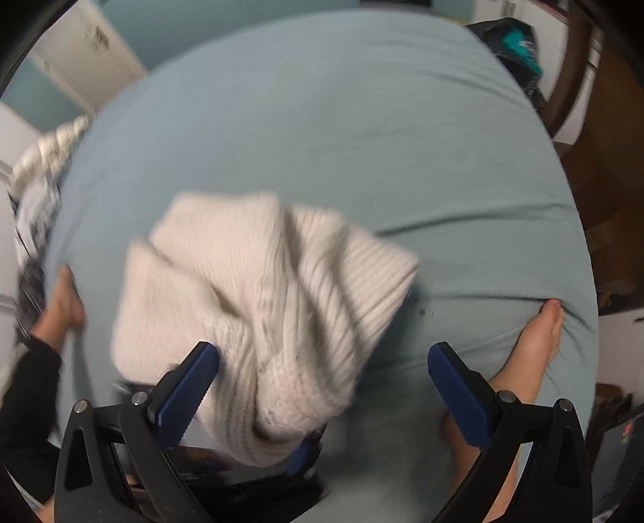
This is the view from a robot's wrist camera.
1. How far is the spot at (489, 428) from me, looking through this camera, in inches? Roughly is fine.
2
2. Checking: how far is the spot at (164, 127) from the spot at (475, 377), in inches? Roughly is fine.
17
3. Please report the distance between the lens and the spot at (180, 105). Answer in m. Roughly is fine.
0.28
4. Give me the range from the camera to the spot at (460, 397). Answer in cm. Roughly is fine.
7
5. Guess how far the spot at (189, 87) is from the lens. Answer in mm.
286
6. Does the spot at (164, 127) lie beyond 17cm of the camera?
yes
